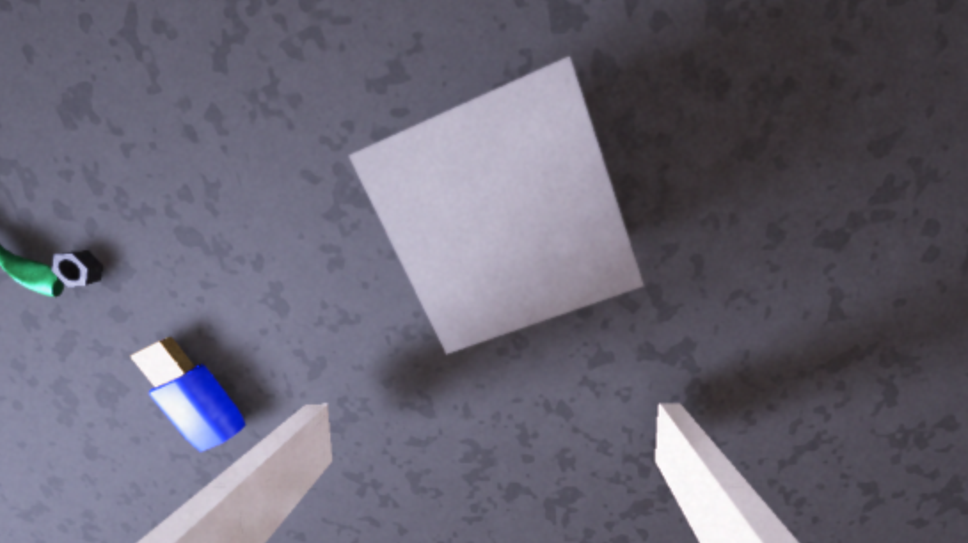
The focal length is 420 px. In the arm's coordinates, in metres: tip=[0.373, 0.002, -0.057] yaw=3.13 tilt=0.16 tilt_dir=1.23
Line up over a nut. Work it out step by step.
Nut: at (71, 270)
Where the gripper would land: (497, 412)
Offset right in the picture ≈ -0.128 m
Offset up in the picture ≈ 0.047 m
Picture right, in the arm's axes = (cos(yaw), sin(yaw)) = (cos(3.13), sin(3.13)) = (-1.000, 0.012)
Picture up, in the arm's axes = (-sin(yaw), cos(yaw)) = (-0.012, -1.000)
Move = offset right * picture right + offset up * picture up = -0.128 * (-1.000, 0.012) + 0.047 * (-0.012, -1.000) = (0.127, -0.049) m
New position = tip + move = (0.373, 0.002) + (0.127, -0.049) = (0.500, -0.047) m
Distance to move = sqrt(0.127^2 + (-0.049)^2) = 0.136 m
Lined up to begin with (within 0.02 m)? 0.136 >= 0.02, so no
